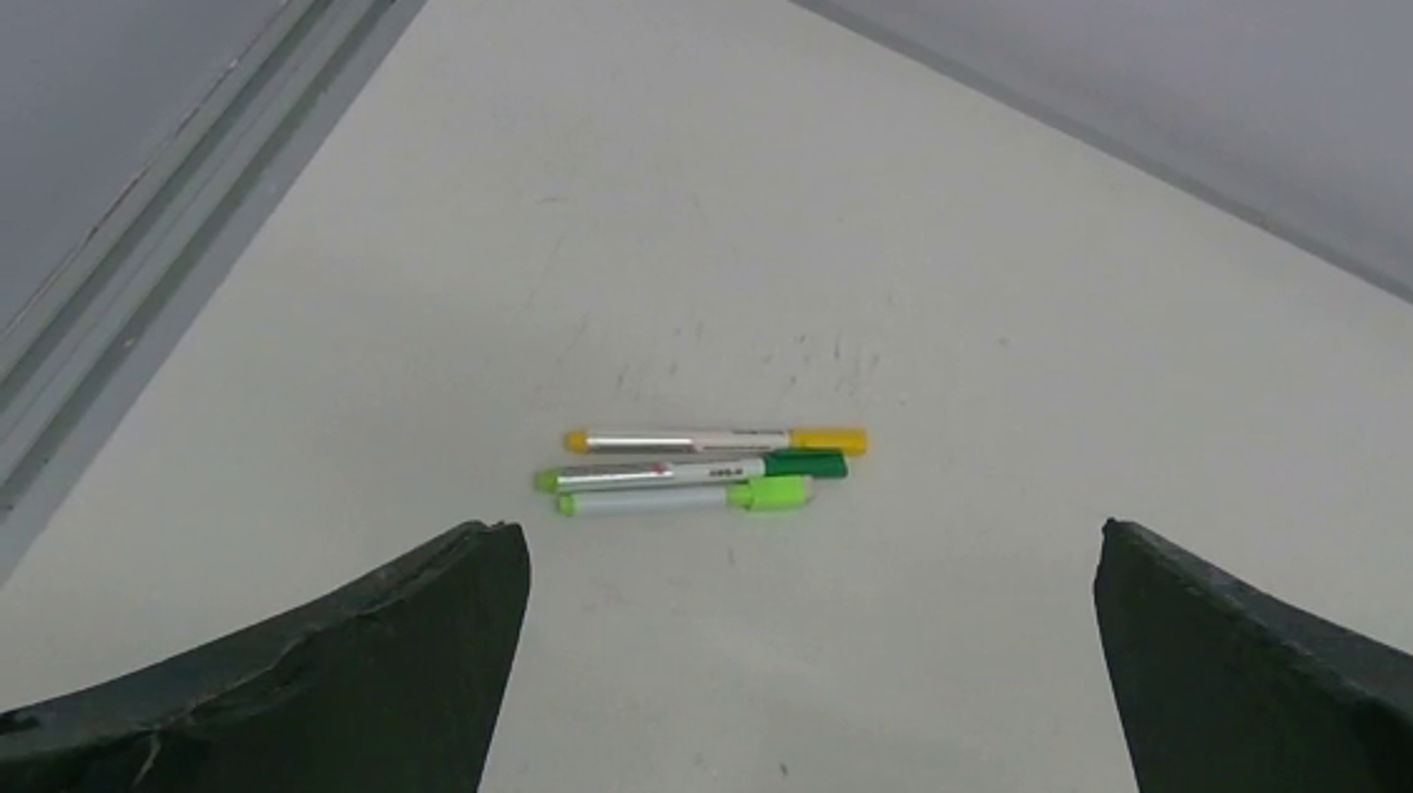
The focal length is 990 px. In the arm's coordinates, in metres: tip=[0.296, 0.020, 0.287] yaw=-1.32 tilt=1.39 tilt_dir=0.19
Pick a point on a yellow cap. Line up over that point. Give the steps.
Yellow cap: at (844, 440)
Going straight down, the gripper lands at: (571, 791)
Error right in the image ≈ 0.105 m
Error up in the image ≈ 0.163 m
Image right, in the arm's axes = (cos(yaw), sin(yaw)) = (cos(-1.32), sin(-1.32)) = (0.248, -0.969)
Image up, in the arm's axes = (-sin(yaw), cos(yaw)) = (0.969, 0.248)
Move = error right × image right + error up × image up = 0.105 × (0.248, -0.969) + 0.163 × (0.969, 0.248) = (0.184, -0.061) m
New position = tip + move = (0.296, 0.020) + (0.184, -0.061) = (0.480, -0.041) m
Distance to move = √(0.184² + (-0.061)²) = 0.194 m
Lined up already (within 0.02 m)? 0.194 ≥ 0.02, so no
